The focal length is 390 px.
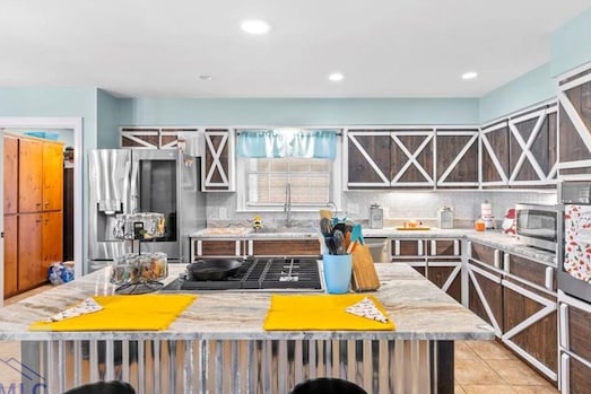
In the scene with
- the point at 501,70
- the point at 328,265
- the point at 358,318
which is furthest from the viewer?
the point at 501,70

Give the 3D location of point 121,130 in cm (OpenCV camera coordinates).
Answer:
(-206, -80, 468)

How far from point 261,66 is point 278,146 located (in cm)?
138

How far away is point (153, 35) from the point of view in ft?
9.22

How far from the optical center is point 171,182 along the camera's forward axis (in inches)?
161

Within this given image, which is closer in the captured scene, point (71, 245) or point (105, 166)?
point (105, 166)

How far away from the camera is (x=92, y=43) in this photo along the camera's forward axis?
2974 millimetres

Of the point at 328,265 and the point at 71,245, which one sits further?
the point at 71,245

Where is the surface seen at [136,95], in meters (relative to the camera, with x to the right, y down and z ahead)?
(-1.84, -1.18, 4.54)

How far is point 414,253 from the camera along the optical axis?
4157 millimetres

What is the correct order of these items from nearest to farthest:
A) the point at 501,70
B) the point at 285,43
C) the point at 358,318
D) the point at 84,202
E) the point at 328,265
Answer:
the point at 358,318, the point at 328,265, the point at 285,43, the point at 501,70, the point at 84,202

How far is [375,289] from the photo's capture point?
1.84 metres

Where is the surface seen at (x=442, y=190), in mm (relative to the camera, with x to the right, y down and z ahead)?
(1758, -82, 4569)

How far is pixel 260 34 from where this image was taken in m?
2.75

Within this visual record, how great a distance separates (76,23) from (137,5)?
570mm

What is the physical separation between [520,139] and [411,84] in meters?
1.19

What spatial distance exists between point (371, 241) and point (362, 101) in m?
1.78

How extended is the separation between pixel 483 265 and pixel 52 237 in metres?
5.93

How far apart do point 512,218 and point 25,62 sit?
485 centimetres

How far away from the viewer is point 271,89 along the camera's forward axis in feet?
14.0

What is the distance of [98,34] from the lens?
2.80 meters

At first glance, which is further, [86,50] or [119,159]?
[119,159]

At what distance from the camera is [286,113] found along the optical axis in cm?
467
